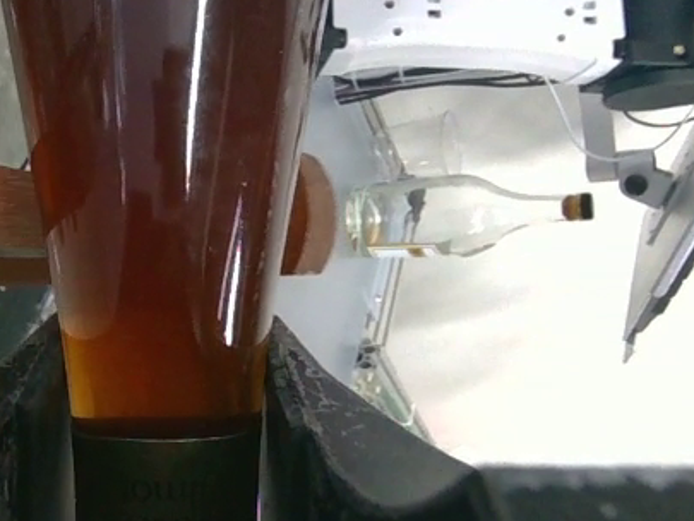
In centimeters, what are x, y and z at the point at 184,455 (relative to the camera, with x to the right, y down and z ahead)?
(-2.4, 2.8, 10.5)

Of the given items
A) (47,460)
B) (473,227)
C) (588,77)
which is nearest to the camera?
(47,460)

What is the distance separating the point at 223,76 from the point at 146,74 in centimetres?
1.0

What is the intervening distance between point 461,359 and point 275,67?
959 millimetres

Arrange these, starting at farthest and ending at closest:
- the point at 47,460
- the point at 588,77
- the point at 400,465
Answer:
1. the point at 588,77
2. the point at 47,460
3. the point at 400,465

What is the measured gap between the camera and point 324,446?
0.262ft

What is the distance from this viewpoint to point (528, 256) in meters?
1.014

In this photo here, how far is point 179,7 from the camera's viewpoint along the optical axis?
0.093 meters

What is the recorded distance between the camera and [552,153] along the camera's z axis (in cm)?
100.0

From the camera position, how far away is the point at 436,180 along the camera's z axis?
928mm

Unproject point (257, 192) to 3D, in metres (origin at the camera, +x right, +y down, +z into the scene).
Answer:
(-0.013, -0.010, 0.104)

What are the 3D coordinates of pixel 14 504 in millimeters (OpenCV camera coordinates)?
(-38, 28, 80)

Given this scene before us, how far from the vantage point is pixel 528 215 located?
88.5 cm

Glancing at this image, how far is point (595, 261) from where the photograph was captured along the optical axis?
99.6 cm

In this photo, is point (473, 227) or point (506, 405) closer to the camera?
point (473, 227)

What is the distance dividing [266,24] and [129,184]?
0.029 metres

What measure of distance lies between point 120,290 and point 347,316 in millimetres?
807

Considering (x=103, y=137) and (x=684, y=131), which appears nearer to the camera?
(x=103, y=137)

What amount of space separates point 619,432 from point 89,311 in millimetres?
983

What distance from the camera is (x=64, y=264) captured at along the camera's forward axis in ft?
0.336

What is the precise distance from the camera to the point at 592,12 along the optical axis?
0.517 metres

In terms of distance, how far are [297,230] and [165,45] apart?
81 mm

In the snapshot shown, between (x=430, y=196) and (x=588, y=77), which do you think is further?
(x=430, y=196)
